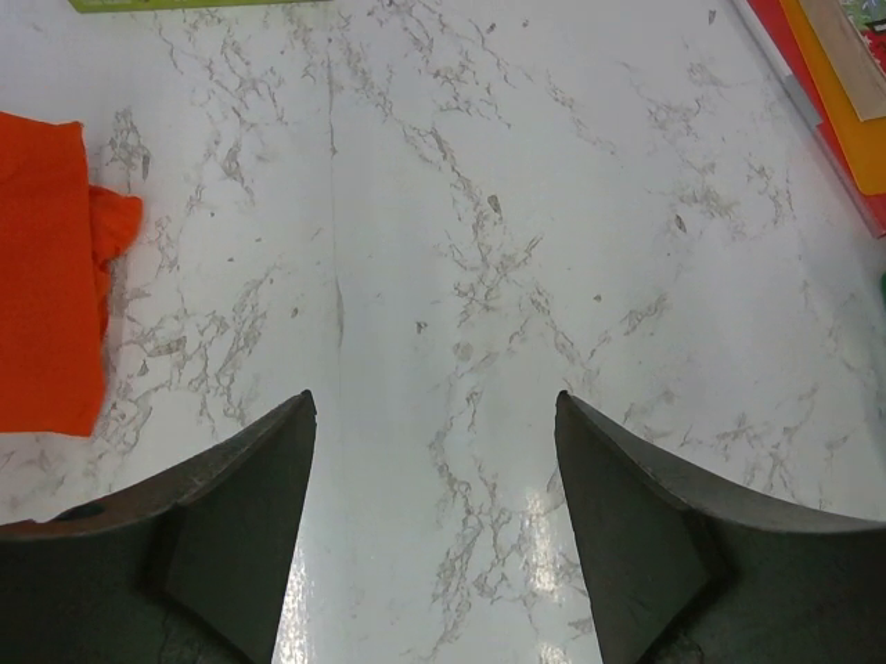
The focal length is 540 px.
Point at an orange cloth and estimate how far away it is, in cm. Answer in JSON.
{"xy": [65, 227], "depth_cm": 33.8}
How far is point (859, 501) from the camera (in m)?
0.330
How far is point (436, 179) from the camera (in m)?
0.380
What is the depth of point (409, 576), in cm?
32.3
